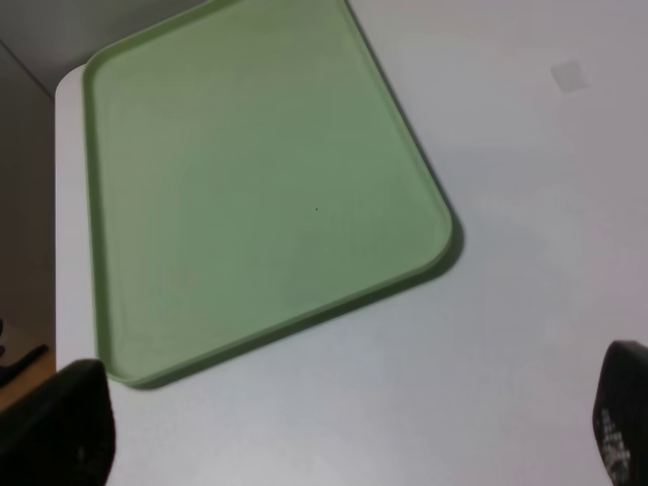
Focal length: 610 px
Let me know the depth of the point at [353, 420]. Use centimetres. Just the number.
Answer: 36.6
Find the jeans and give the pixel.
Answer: not visible
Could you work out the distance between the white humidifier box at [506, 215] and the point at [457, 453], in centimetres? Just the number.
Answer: not visible
Give a pixel on the tray, and its distance along the optical axis in centimetres.
Answer: [252, 181], 48.7cm
Distance of the point at [327, 466] from the lens, in centimetres? Just the number.
Answer: 35.7
